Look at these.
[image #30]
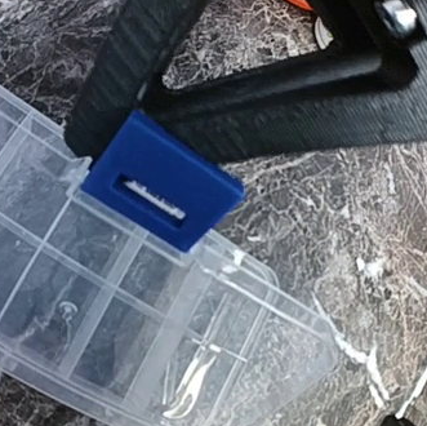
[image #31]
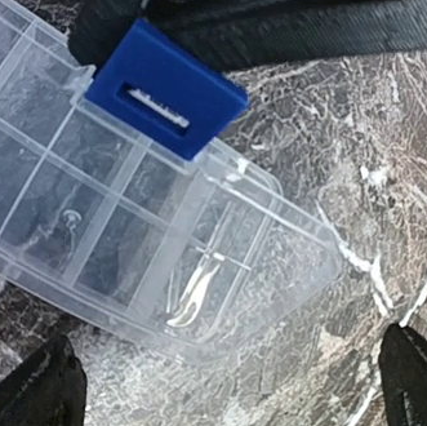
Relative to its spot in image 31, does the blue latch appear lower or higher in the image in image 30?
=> lower
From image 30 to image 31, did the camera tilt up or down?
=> down
